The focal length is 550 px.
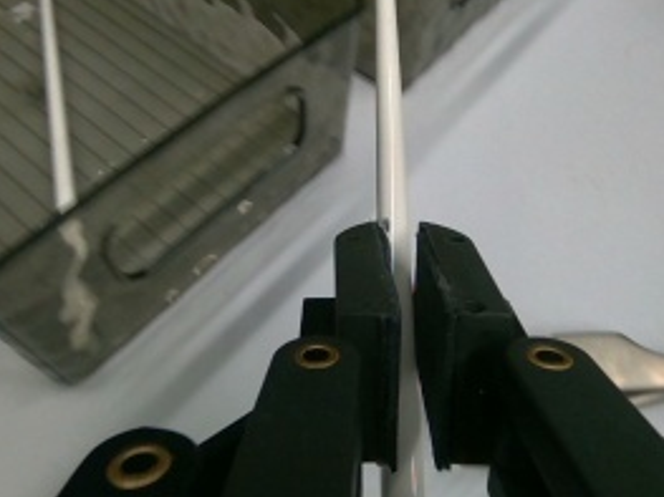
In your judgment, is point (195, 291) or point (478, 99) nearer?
point (195, 291)

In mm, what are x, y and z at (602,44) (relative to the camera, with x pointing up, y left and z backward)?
(115, -152, -298)

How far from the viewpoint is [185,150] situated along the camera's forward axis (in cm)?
15.8

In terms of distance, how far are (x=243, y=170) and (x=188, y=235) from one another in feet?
0.096

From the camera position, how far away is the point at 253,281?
0.716 ft

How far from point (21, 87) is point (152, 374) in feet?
0.520

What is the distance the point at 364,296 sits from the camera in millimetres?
82

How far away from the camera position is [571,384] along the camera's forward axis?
0.065m

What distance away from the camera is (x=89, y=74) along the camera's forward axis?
0.266 m

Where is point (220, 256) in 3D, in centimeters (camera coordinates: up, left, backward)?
(-0.3, 4.3, -21.7)

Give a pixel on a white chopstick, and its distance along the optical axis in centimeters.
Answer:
(390,122), 13.3 centimeters

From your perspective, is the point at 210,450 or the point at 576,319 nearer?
the point at 210,450

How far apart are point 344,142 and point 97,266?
125 mm

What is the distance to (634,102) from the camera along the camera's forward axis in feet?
0.908

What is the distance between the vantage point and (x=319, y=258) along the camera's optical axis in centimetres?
22.4

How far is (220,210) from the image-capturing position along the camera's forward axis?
0.639 feet

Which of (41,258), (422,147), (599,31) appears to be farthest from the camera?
(599,31)

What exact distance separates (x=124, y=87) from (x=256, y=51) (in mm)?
66
